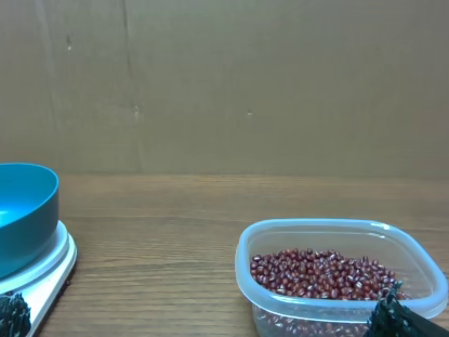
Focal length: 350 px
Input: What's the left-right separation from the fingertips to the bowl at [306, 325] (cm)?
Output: 7.6 cm right
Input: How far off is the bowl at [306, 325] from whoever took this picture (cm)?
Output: 25.6 cm
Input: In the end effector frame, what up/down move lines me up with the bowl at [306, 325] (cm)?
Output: 12.7 cm down
